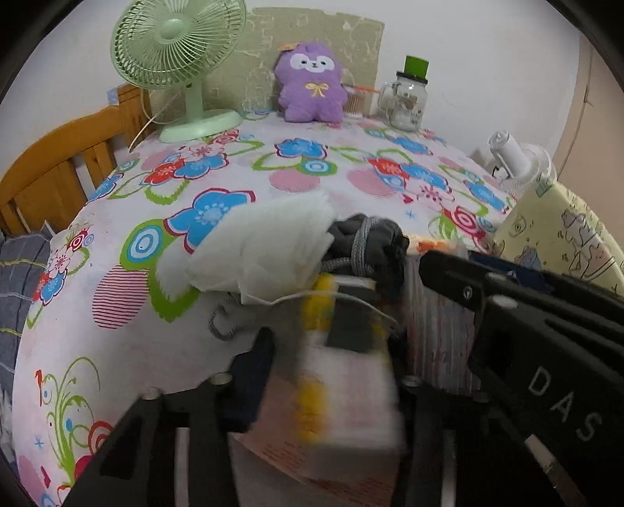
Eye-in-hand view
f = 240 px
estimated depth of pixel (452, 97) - 49.0 cm
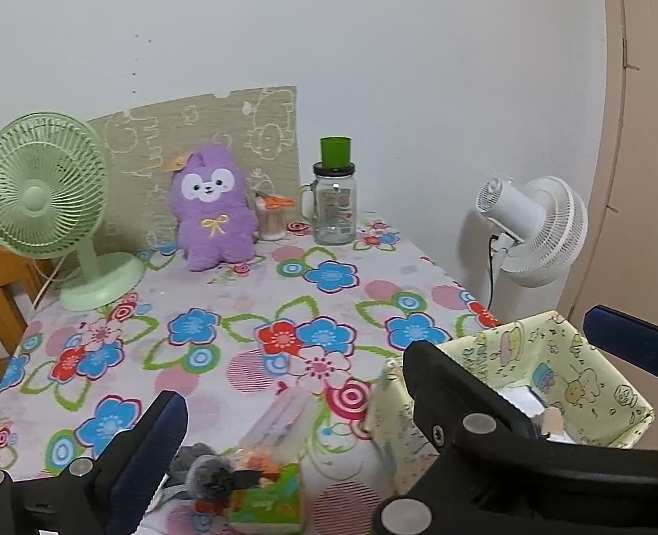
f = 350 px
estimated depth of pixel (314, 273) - 54.1 cm
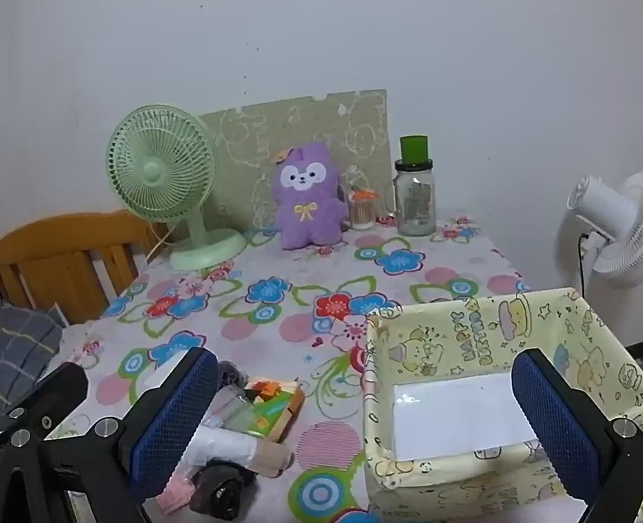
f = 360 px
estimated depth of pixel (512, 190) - 73.8 cm
